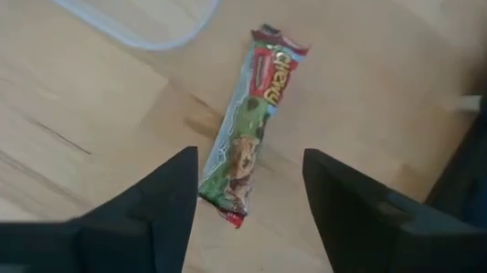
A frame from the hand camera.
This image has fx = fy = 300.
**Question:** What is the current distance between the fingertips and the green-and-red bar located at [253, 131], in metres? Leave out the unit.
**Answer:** 0.060

